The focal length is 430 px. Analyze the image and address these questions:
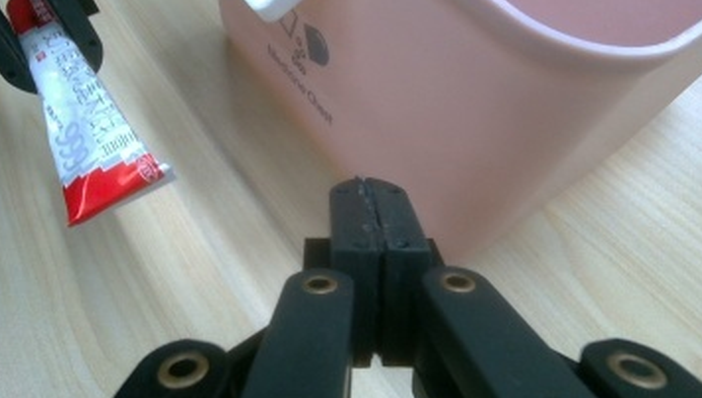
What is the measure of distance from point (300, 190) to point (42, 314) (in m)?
0.12

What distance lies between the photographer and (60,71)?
141mm

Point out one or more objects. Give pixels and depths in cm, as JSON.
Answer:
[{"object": "tube", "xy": [89, 134], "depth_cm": 13.1}]

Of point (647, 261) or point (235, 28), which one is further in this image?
point (235, 28)

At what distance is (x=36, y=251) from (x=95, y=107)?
0.09 m

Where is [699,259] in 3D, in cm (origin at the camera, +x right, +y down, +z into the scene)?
(17.2, 2.9, 22.3)

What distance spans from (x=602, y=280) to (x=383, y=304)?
0.576 ft

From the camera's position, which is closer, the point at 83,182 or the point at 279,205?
the point at 83,182

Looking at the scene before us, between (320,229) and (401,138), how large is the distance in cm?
7.0

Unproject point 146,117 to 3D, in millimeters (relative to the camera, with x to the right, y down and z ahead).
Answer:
(-112, -45, 226)

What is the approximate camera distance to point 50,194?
197 mm

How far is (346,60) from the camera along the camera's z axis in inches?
6.14

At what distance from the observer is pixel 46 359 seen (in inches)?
6.40

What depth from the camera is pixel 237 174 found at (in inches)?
8.47

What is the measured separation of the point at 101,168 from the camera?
12.6cm

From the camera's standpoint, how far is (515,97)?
10.5 centimetres

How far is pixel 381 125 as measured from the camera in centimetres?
16.2
